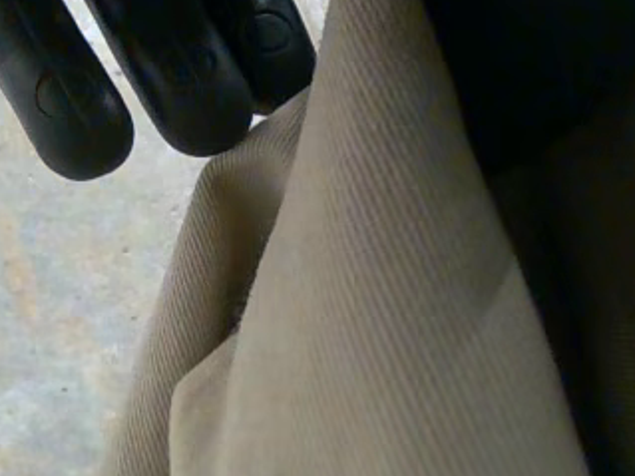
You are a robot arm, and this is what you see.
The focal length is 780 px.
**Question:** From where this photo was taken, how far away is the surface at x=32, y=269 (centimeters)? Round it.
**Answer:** Seen from the camera, the surface at x=32, y=269 lies at a depth of 70 centimeters.

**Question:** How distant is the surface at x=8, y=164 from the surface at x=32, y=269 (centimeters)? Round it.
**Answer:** A string stretched from the surface at x=32, y=269 to the surface at x=8, y=164 would measure 10 centimeters.

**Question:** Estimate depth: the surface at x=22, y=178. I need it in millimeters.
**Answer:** From the lens, the surface at x=22, y=178 is about 716 millimeters away.

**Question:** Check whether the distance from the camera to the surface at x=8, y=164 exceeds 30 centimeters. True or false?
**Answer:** True

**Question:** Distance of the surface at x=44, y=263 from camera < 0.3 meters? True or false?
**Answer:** False

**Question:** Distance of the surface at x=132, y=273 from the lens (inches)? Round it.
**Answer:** The z-distance from the camera to the surface at x=132, y=273 is 28 inches.

